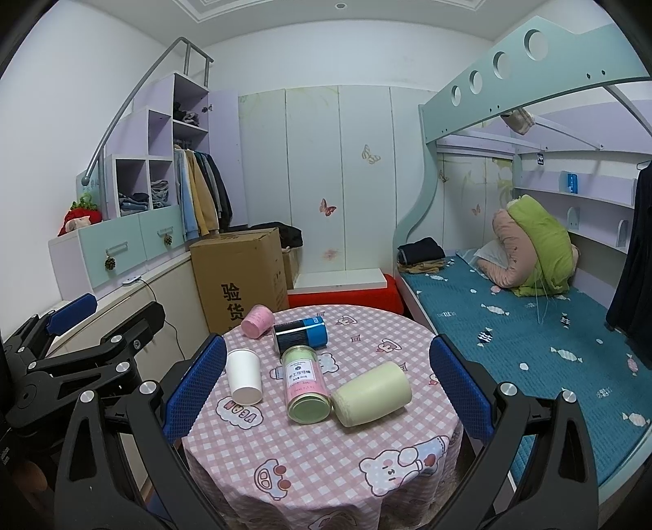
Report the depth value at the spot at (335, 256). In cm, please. Approx. 195.7 cm.
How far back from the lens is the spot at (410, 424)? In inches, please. Approx. 12.3 in.
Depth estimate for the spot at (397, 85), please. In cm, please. Approx. 154.0 cm.
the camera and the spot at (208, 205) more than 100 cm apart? Yes.
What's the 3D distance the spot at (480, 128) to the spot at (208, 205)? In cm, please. Approx. 213.8 cm.
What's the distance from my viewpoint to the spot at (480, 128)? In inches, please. Approx. 60.9 in.
